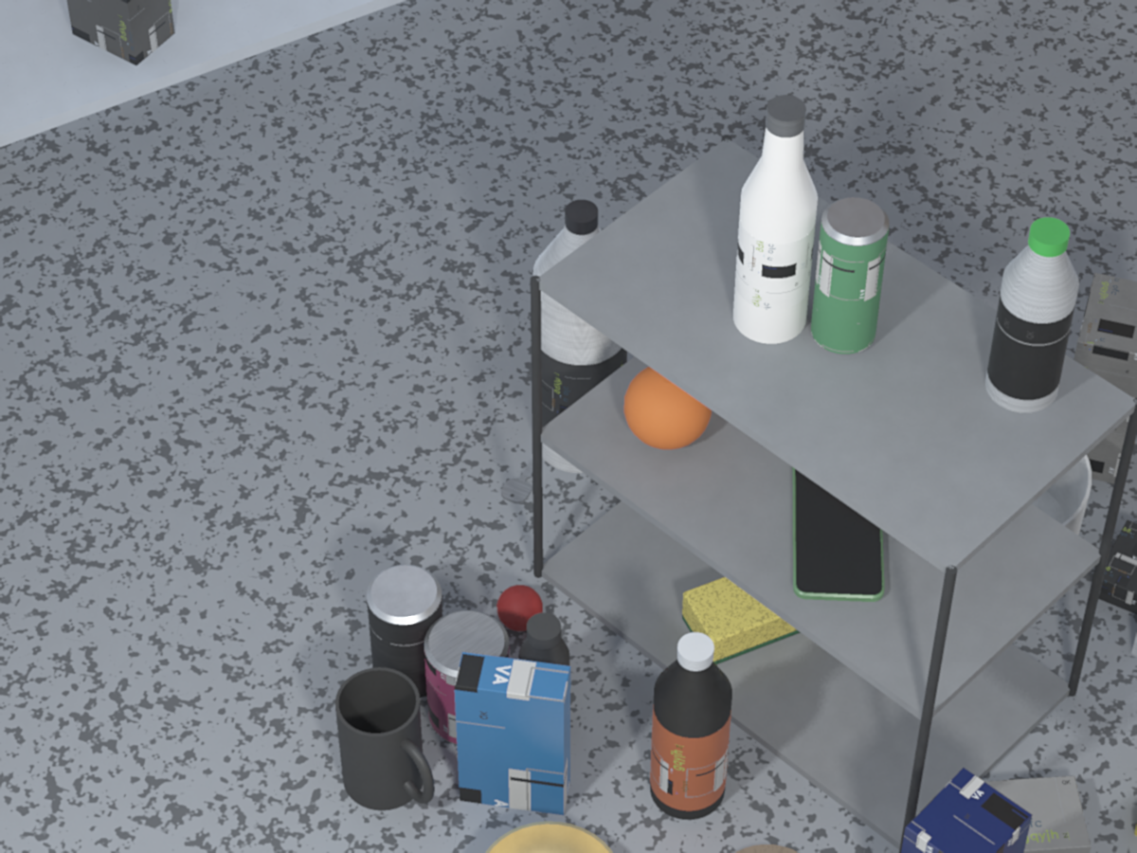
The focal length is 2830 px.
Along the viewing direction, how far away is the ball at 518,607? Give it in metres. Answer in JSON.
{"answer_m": 2.58}

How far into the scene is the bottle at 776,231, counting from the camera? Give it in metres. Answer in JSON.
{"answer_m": 2.21}

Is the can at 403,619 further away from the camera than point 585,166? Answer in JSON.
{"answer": false}

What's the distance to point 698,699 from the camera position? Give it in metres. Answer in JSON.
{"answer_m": 2.35}

